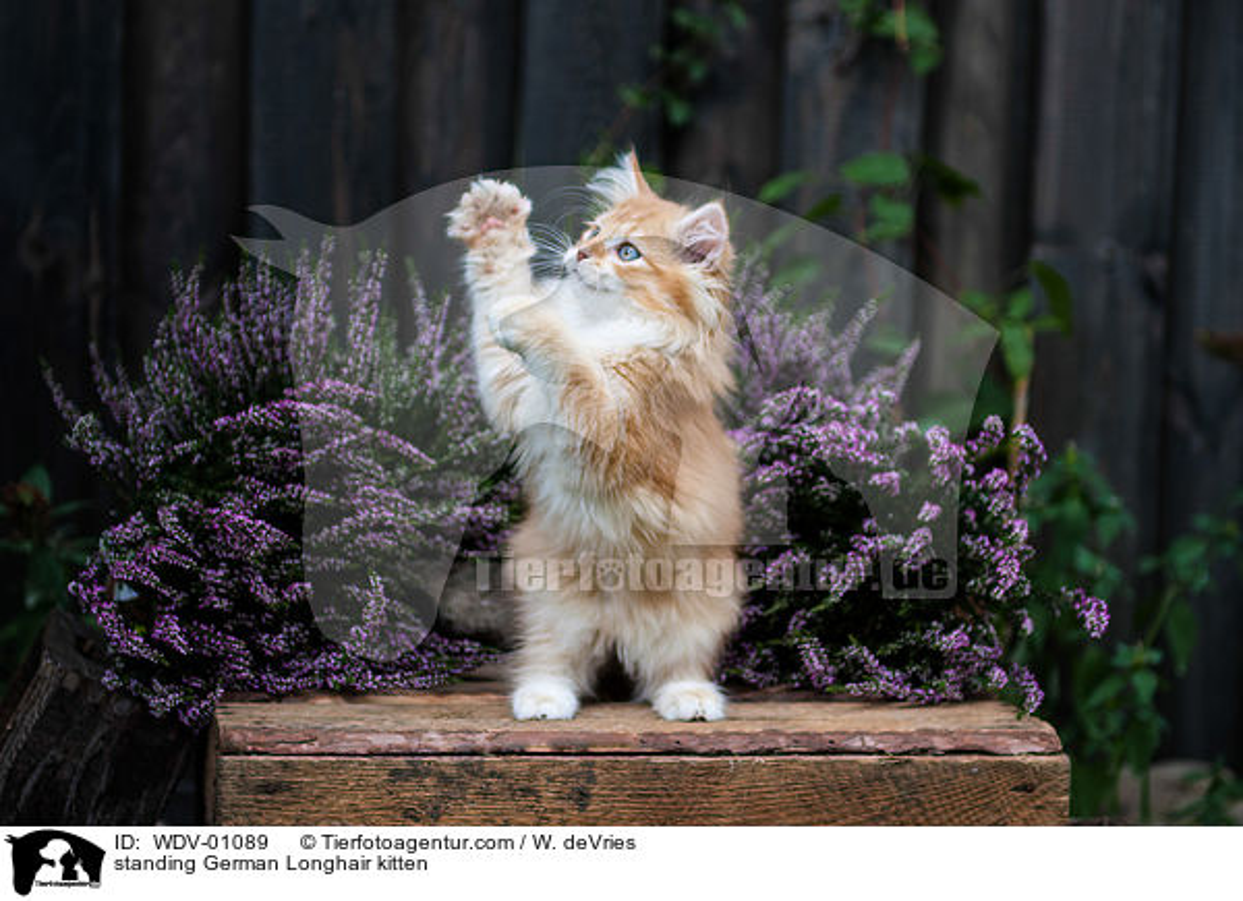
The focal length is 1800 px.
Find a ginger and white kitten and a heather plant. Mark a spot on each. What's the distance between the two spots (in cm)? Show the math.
Ginger and white kitten: at (612, 436), depth ≈ 94.4 cm
Heather plant: at (262, 502), depth ≈ 99.5 cm
Gap in the image plane ≈ 19.7 cm
Depth gap = 99.5 − 94.4 = 5.1 cm
Straight-line distance = √(gap in the image plane² + depth gap²) = √(19.7² + 5.1²) = 20.3 cm
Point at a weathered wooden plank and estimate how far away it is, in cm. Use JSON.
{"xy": [639, 792], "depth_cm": 94.3}
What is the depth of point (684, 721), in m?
0.978
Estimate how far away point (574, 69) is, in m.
1.334
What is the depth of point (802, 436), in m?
1.042
